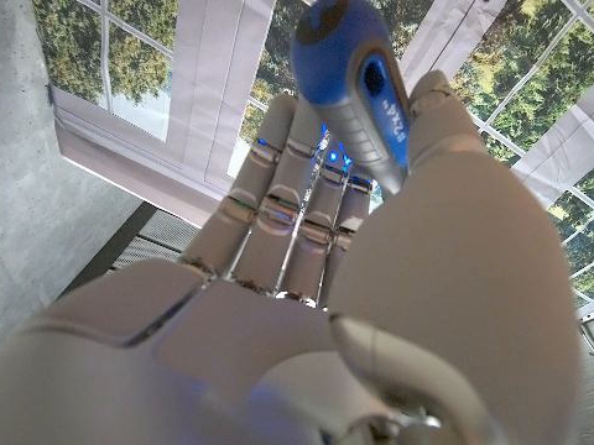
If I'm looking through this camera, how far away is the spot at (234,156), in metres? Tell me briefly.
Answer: The spot at (234,156) appears at a camera distance of 0.70 metres.
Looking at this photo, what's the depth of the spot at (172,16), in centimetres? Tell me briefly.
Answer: From the viewpoint of this photo, the spot at (172,16) is 55 centimetres away.
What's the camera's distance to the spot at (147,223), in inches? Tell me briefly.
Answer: The camera sees the spot at (147,223) at a depth of 62 inches.
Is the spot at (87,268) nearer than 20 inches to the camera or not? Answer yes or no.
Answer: No.
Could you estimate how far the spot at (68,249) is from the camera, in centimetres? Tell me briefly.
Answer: The range from the camera to the spot at (68,249) is 118 centimetres.
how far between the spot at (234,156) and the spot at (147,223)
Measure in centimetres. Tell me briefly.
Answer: The 3D distance between the spot at (234,156) and the spot at (147,223) comes to 109 centimetres.
